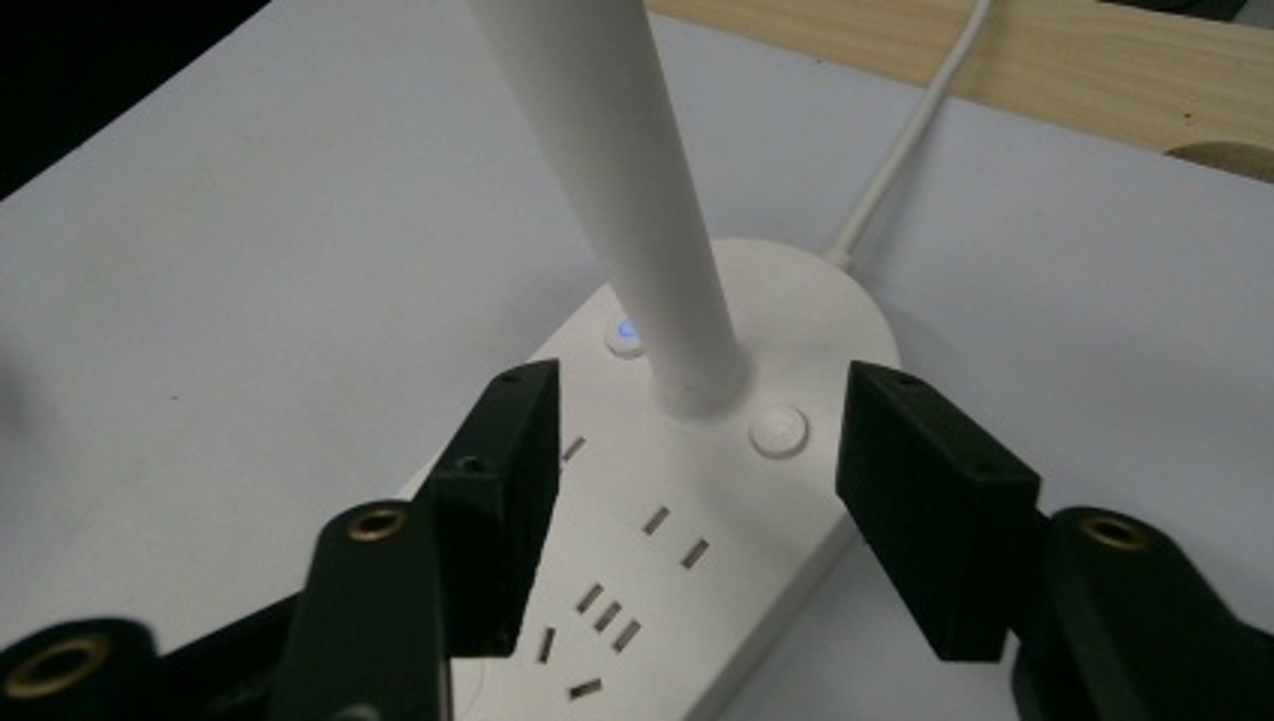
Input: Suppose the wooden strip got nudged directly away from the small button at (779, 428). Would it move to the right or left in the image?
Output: Right
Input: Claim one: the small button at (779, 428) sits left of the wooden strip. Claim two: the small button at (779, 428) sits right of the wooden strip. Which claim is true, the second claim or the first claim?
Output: The first claim
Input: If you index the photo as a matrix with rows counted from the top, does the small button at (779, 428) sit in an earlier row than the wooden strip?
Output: No
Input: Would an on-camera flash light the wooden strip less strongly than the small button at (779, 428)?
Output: Yes
